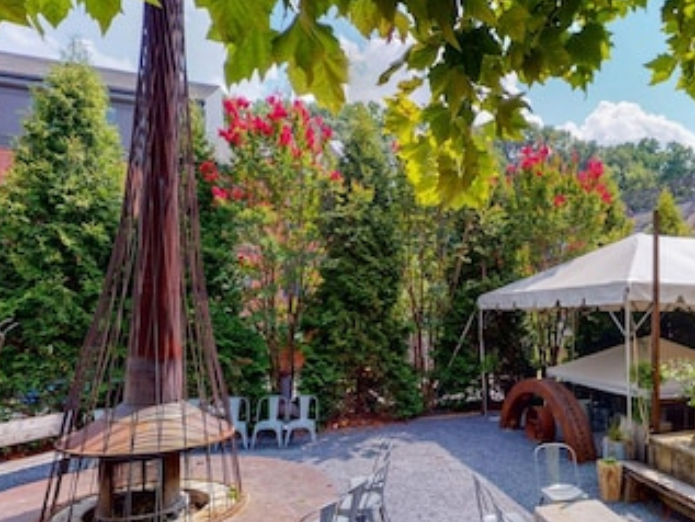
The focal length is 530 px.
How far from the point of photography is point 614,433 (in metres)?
6.23

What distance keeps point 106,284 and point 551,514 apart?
13.9 feet

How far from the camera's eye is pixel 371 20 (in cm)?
158

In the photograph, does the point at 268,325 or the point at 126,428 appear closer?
the point at 126,428

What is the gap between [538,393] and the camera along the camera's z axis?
25.9 feet

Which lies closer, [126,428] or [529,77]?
[529,77]

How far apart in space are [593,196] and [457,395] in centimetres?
540

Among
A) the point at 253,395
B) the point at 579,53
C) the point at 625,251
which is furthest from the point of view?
the point at 253,395

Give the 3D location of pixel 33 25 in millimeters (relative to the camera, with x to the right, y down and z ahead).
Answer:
(-707, -552, 1485)

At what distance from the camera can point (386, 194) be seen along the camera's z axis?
1091 centimetres

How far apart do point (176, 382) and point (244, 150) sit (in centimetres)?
608

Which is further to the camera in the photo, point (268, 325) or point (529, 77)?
point (268, 325)

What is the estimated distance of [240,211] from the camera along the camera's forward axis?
9886mm

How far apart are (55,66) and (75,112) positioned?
3.17 ft

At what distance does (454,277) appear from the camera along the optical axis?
11.1 m

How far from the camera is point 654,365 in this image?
585 cm

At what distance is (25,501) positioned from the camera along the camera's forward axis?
5.32 metres

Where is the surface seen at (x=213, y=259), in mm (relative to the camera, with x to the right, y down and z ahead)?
(-2178, 7, 10100)

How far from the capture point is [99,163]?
994cm

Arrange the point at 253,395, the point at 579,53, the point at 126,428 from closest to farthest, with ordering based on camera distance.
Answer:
the point at 579,53 → the point at 126,428 → the point at 253,395

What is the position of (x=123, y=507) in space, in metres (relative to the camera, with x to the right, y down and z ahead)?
(-1.69, 1.97, 4.65)

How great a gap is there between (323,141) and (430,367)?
5.09 meters

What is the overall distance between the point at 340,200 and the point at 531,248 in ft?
14.4
